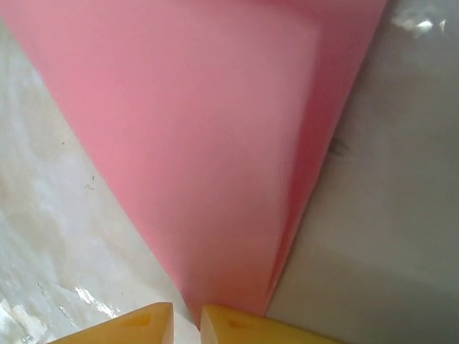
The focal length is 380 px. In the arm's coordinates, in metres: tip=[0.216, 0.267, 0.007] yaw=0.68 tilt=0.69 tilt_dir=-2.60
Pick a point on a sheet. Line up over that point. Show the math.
Sheet: at (200, 118)
Where the gripper would land: (193, 320)
Gap right in the image ≈ 0.003 m
Gap up in the image ≈ 0.052 m
Image right, in the arm's axes = (cos(yaw), sin(yaw)) = (cos(0.68), sin(0.68)) = (0.778, 0.629)
Image up, in the arm's axes = (-sin(yaw), cos(yaw)) = (-0.629, 0.778)
Move = gap right × image right + gap up × image up = 0.003 × (0.778, 0.629) + 0.052 × (-0.629, 0.778) = (-0.030, 0.042) m
Goal = tip + move = (0.216, 0.267) + (-0.030, 0.042) = (0.186, 0.309) m
Length of the move = √((-0.030)² + 0.042²) = 0.052 m
Lined up before the move (within 0.02 m)? 0.052 ≥ 0.02, so no
